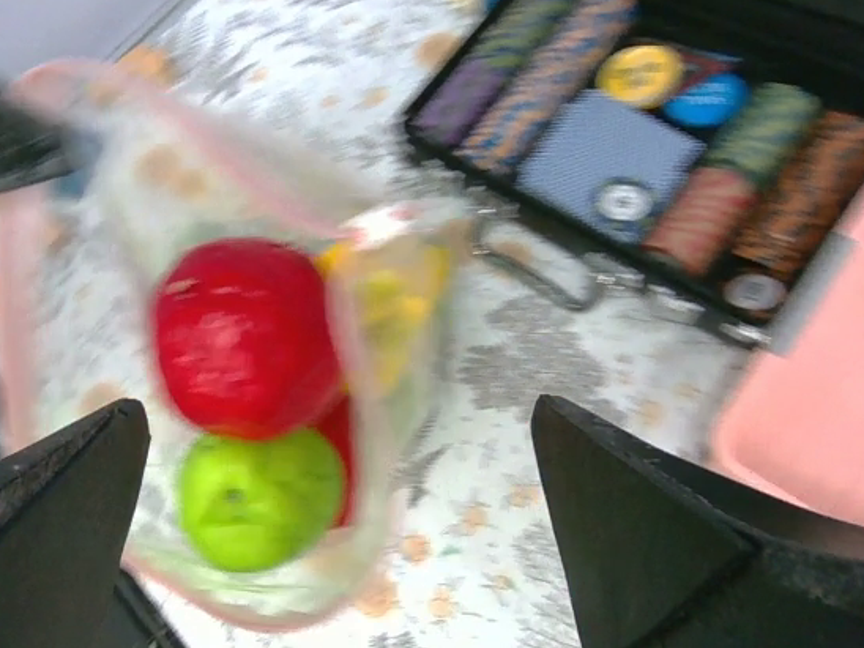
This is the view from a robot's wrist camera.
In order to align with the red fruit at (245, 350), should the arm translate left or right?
left
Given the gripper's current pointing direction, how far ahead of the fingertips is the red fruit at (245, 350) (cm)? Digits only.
5.6
